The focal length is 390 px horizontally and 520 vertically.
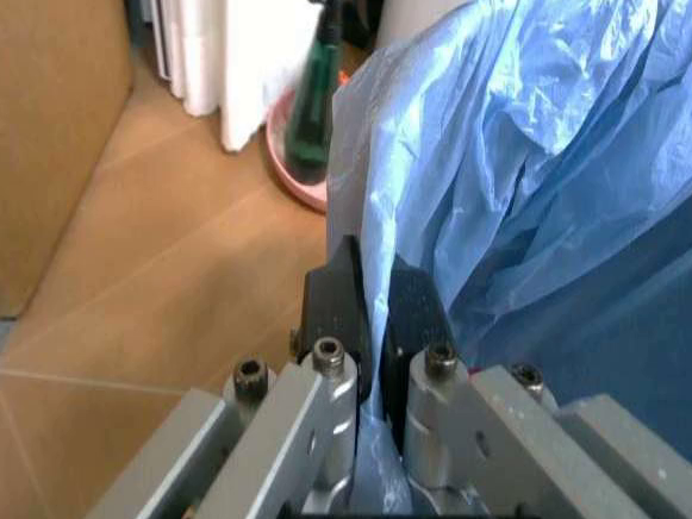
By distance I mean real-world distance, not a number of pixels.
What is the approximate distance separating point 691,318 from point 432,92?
0.544 ft

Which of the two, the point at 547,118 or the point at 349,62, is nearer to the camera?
the point at 547,118

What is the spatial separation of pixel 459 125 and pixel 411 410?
9.3 cm

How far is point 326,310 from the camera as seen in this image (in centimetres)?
10.5

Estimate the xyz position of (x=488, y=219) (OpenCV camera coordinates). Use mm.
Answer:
(66, -14, 183)

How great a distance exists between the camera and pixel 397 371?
0.098 m

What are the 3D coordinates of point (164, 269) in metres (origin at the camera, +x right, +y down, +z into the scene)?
(-0.218, 0.009, 0.458)

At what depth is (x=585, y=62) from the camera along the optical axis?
15.0 centimetres

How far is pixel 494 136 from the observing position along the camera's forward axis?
16.6 centimetres

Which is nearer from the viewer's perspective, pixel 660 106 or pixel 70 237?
pixel 660 106

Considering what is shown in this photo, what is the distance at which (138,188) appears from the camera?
0.502 m

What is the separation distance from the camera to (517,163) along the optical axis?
0.561 feet

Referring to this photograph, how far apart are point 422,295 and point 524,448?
4.9cm

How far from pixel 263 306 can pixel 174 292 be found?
0.343 feet

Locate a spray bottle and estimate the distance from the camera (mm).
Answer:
[310, 126], 511 mm

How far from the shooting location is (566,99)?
0.156 metres

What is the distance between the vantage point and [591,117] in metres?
0.166

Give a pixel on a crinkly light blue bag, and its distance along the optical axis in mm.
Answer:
[547,151], 165 mm

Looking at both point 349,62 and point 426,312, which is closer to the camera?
point 426,312
